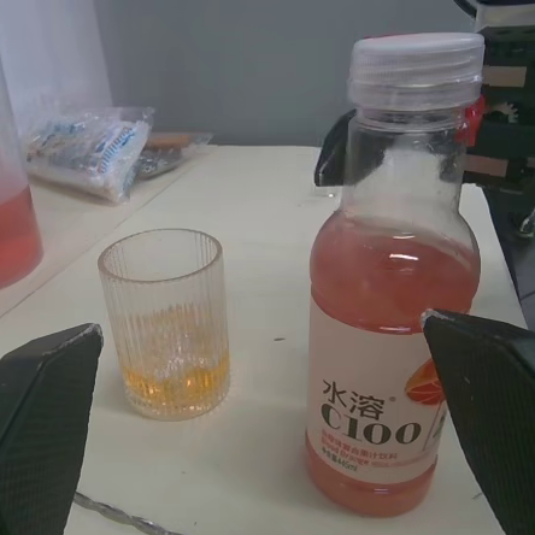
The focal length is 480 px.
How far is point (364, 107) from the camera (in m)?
0.147
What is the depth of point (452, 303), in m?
0.163
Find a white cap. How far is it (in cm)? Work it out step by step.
Pixel: (410, 71)
Endpoints: (351, 71), (481, 71)
Apparent span = 481 − 351 = 130 px
True span ≈ 3.7 cm
Distance from the camera = focal length × true span ÷ apparent span = 480 × 3.7 ÷ 130 = 13.7 cm
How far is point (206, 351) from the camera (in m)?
0.267
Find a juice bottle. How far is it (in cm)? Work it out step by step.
Pixel: (394, 256)
Endpoints: (311, 271), (478, 276)
Apparent span = √((478 − 311)² + (276 − 271)²) = 167 px
True span ≈ 5.9 cm
Distance from the camera = focal length × true span ÷ apparent span = 480 × 5.9 ÷ 167 = 17.0 cm
